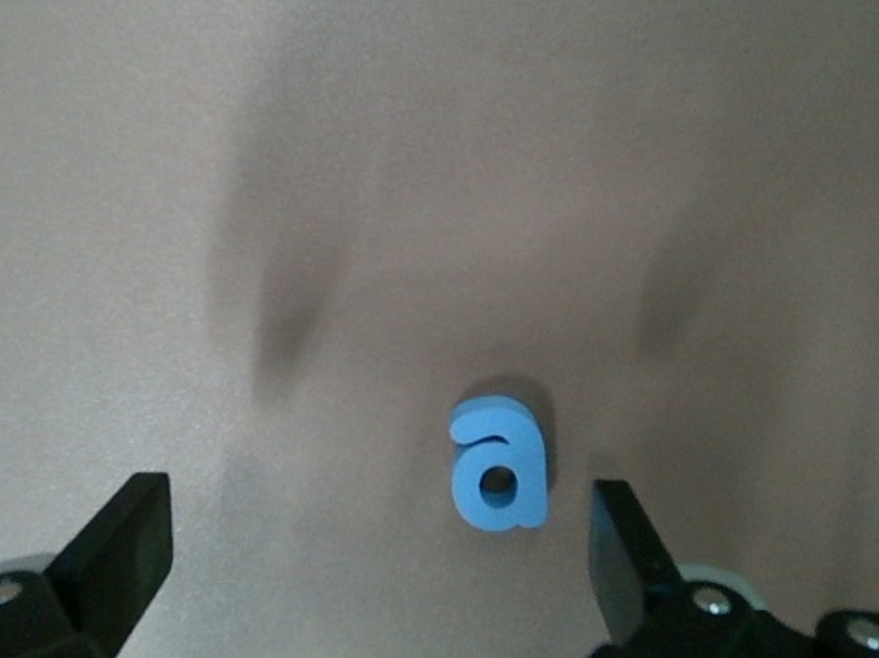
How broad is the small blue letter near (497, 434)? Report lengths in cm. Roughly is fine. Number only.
2
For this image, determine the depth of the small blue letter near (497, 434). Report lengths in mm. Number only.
173
